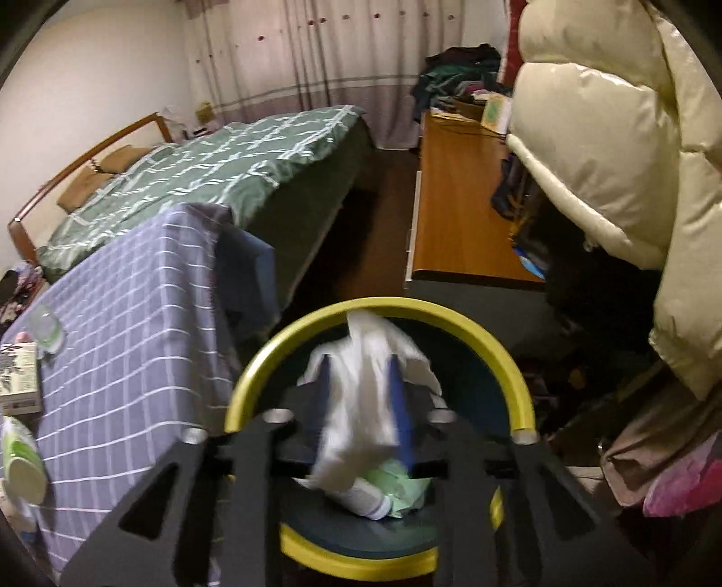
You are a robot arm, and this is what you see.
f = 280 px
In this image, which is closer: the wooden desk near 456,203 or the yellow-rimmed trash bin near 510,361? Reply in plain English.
The yellow-rimmed trash bin is nearer.
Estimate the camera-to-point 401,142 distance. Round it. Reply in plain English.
It's roughly 238 cm from the lens.
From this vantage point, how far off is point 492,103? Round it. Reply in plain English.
101 cm or so.
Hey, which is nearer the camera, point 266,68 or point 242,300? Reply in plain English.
I'd say point 242,300.
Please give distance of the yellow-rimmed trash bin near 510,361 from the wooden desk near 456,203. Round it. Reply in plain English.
51 cm or so.
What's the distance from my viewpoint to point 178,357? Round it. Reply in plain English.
Its depth is about 18 cm.
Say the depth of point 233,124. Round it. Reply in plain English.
The depth is 177 cm.
